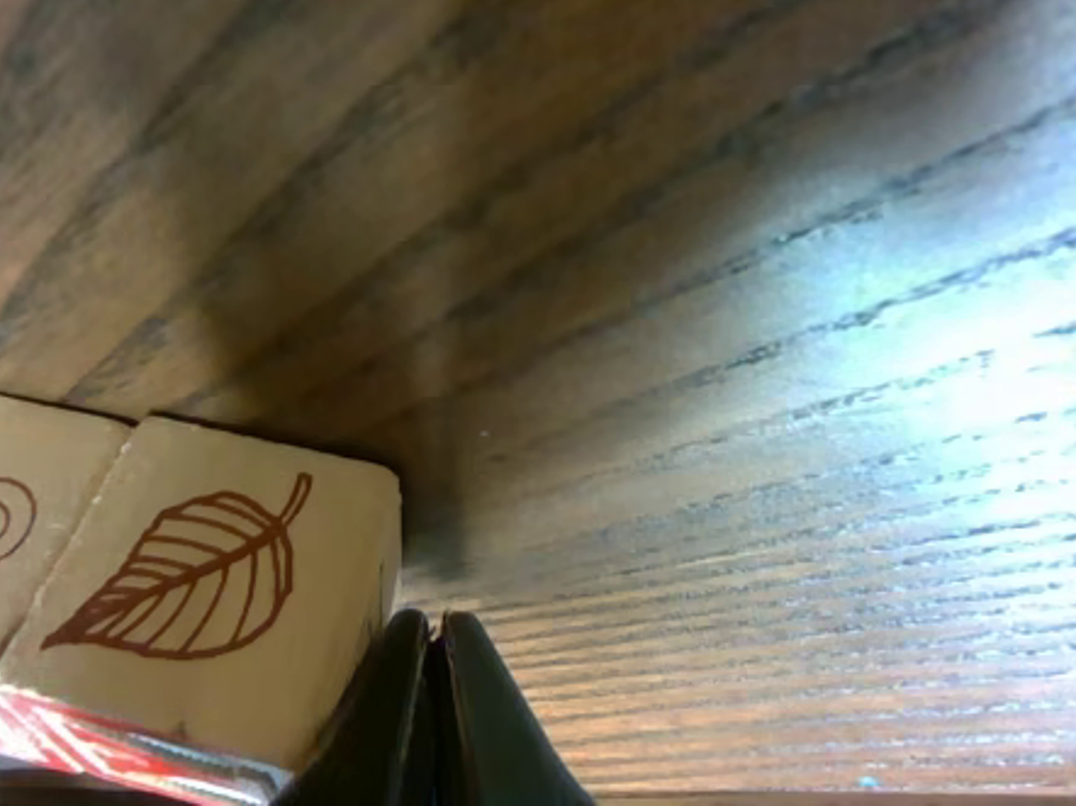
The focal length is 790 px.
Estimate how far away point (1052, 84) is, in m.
0.043
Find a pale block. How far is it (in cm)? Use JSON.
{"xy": [210, 609], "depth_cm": 7.7}
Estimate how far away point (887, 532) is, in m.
0.075
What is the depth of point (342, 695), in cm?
7.3
